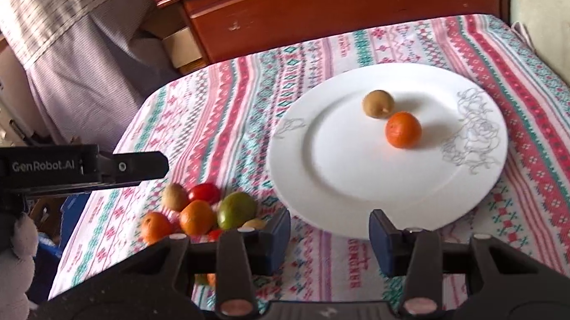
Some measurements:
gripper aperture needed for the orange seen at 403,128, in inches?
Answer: 1.1 inches
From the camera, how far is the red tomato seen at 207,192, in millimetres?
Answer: 262 millimetres
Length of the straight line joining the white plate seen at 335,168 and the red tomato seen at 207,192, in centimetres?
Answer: 11.7 centimetres
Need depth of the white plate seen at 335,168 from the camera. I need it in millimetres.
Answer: 256 millimetres
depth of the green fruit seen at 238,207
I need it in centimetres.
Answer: 23.1 centimetres
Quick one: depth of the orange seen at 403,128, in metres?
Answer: 0.242 metres
